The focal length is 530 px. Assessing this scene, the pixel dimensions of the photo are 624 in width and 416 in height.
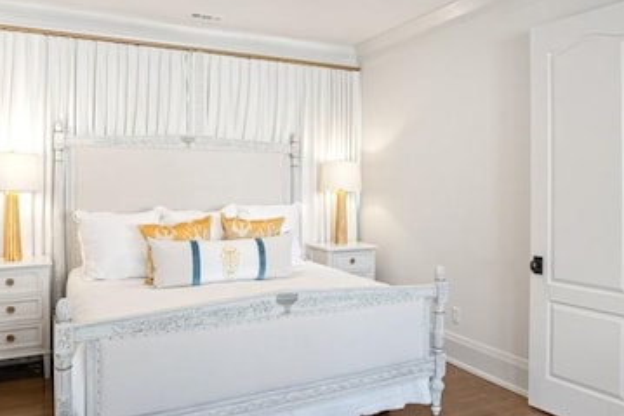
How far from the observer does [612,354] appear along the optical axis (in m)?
2.92

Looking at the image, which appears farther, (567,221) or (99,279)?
(99,279)

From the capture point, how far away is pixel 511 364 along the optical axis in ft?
12.2

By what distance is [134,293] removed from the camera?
330 cm

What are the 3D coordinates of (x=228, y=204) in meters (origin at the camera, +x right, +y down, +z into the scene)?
(-0.72, -0.04, 4.68)

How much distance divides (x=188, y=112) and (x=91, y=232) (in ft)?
4.59

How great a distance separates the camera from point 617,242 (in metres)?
2.86

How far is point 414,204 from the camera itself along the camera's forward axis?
4603 mm

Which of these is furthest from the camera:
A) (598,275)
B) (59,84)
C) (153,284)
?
(59,84)

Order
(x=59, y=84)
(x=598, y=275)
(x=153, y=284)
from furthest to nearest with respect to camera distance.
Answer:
(x=59, y=84) > (x=153, y=284) > (x=598, y=275)

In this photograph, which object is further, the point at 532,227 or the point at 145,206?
the point at 145,206

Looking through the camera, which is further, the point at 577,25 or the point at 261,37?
the point at 261,37

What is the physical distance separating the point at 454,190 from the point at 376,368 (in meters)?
1.68

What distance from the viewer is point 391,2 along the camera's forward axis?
3.92m

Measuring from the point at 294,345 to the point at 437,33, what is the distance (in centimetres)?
279

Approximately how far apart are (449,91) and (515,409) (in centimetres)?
231

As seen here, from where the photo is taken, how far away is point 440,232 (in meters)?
4.33

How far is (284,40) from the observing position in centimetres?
499

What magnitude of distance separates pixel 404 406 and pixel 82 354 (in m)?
1.86

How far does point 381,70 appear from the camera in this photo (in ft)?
16.4

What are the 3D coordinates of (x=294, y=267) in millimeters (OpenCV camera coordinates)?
(-132, 446, 4155)

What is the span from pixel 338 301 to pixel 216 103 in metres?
2.54

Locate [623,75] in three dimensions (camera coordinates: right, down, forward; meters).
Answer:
(1.66, -0.71, 2.78)
